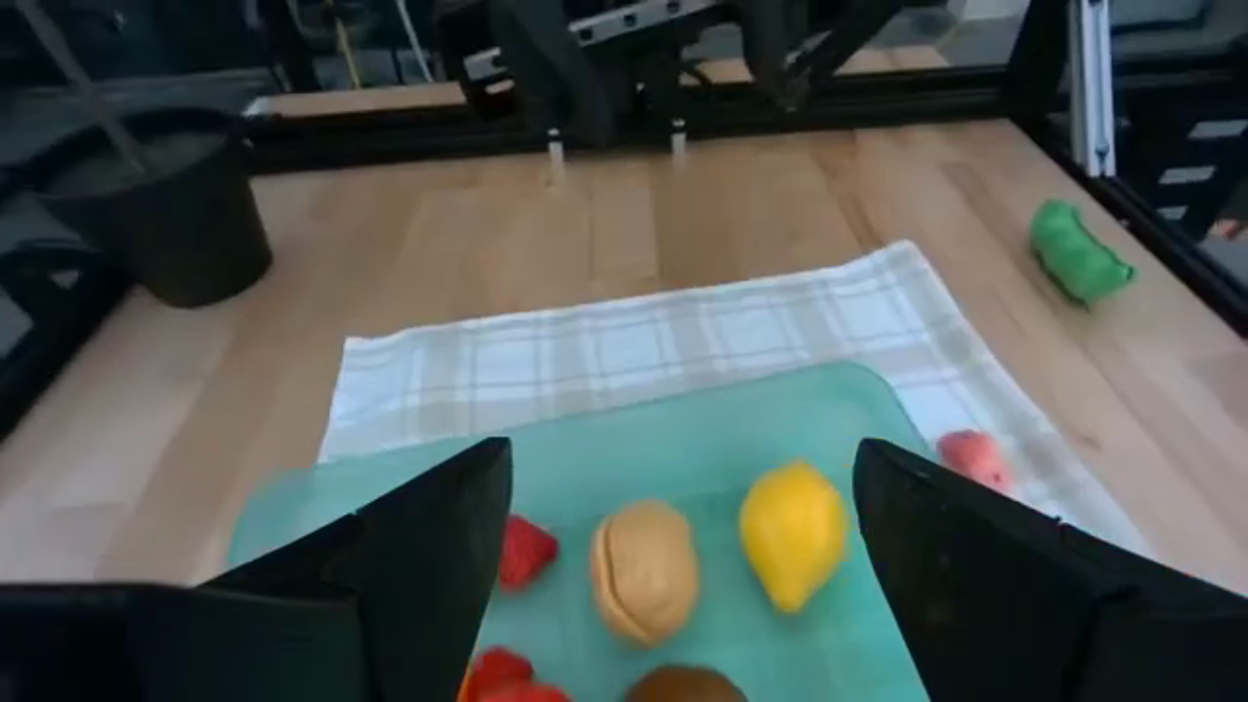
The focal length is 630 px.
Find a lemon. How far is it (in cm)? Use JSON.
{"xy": [794, 517], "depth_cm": 24.8}
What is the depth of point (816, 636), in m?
0.252
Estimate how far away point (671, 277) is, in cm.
43.1
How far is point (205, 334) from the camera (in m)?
0.416
